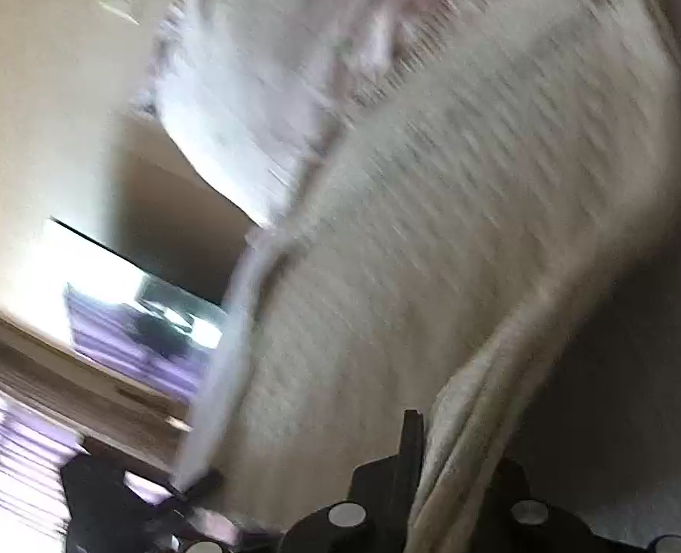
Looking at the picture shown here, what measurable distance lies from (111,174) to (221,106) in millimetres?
566

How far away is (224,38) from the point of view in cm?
49.0

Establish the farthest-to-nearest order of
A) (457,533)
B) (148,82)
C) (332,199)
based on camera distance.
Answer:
(148,82)
(332,199)
(457,533)

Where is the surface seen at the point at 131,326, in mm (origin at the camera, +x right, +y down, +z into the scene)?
(-960, 206, 1945)

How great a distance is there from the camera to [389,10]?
40.8cm

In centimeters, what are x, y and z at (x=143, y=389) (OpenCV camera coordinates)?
(-118.2, 62.5, 249.3)

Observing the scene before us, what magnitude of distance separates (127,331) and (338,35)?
6.249 ft

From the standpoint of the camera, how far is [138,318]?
1.87 metres

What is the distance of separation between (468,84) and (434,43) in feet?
0.48

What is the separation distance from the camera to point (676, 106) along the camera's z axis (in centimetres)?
12.5

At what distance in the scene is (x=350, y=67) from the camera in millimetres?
468

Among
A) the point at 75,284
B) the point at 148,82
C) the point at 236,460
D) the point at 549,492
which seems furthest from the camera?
the point at 75,284

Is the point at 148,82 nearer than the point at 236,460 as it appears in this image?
No

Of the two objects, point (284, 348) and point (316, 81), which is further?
point (316, 81)

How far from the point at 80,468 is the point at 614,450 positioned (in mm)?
428

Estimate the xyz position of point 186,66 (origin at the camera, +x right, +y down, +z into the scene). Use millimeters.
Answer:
(-218, -277, 552)

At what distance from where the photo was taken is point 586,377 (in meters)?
0.12

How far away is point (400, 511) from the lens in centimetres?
8.2

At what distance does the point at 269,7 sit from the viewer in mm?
447

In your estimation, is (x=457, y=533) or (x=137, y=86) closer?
(x=457, y=533)

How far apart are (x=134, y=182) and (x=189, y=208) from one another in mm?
153

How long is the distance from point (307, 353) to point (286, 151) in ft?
1.10

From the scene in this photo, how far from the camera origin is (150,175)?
0.96 m
